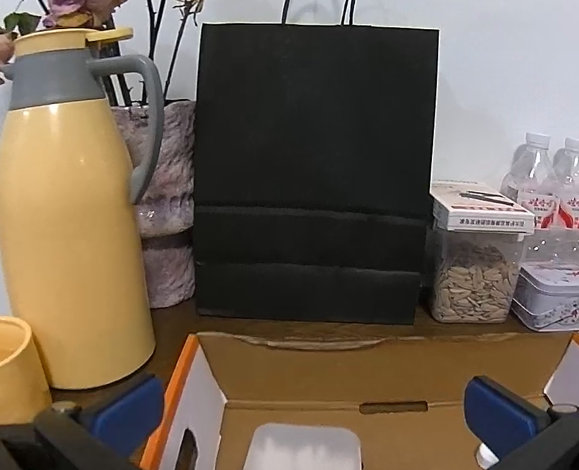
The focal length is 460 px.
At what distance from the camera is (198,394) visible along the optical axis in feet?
1.02

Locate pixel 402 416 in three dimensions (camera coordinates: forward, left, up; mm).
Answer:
(352, -93, -149)

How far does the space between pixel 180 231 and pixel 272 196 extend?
4.41 inches

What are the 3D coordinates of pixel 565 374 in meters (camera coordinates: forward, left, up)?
(0.342, -0.244, -0.121)

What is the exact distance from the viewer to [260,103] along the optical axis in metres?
0.47

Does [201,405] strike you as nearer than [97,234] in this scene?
Yes

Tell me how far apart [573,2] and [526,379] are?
51.3 cm

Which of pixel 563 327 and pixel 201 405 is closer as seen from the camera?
pixel 201 405

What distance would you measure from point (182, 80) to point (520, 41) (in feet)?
1.48

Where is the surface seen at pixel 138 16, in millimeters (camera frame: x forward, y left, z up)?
(544, 204, 294)

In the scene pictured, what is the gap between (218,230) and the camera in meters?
0.51

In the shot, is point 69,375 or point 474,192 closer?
point 69,375

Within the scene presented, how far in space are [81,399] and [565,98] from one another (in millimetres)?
681

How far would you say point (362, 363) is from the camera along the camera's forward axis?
353 millimetres

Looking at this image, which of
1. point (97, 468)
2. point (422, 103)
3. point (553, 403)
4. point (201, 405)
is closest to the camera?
point (97, 468)

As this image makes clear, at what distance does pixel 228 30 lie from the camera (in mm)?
456

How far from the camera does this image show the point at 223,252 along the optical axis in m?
0.51

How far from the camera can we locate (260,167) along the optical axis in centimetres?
48.8

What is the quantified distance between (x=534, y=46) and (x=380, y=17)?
213 millimetres

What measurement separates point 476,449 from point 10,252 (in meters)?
0.42

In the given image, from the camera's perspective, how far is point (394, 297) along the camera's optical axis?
1.658ft

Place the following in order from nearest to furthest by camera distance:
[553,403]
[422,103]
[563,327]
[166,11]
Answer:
[553,403], [422,103], [563,327], [166,11]

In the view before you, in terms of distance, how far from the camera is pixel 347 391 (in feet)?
1.19
